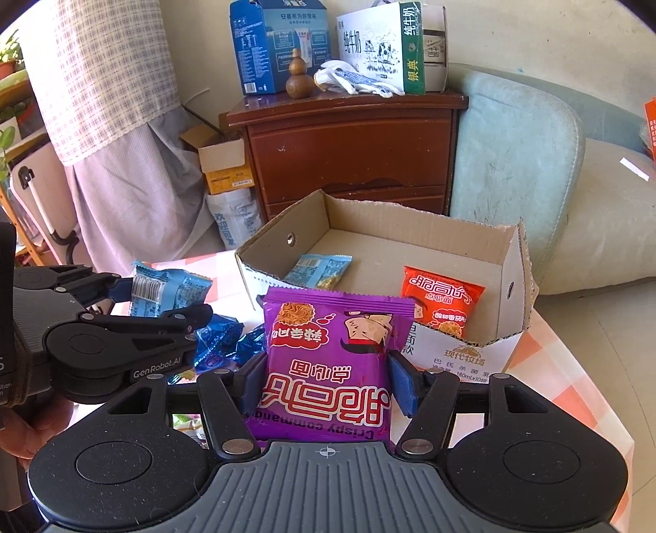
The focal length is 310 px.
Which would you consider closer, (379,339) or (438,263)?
(379,339)

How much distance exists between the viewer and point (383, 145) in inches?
22.86

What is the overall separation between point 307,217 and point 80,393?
36.2cm

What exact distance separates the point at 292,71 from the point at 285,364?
0.57 metres

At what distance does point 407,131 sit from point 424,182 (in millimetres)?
134

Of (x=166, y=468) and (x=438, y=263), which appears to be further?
(x=438, y=263)

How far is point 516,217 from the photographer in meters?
0.44

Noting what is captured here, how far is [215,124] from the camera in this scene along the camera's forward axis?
86.0 cm

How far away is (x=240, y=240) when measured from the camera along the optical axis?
0.84 metres

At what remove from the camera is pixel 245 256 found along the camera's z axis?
0.32 meters

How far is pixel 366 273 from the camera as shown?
38.3cm

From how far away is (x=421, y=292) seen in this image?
302 millimetres

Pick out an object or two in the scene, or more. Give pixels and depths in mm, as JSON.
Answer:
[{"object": "cardboard box", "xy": [410, 221], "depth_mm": 400}, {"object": "glossy purple packet", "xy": [328, 360], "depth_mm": 123}]

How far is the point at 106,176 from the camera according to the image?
1.762ft

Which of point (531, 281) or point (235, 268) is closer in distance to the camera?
point (531, 281)

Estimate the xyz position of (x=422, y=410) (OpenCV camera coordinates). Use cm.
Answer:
(2.4, 3.3, 7.2)

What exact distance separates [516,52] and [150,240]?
1299 millimetres

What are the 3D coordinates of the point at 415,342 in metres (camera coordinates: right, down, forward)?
(0.075, 0.052, 0.256)
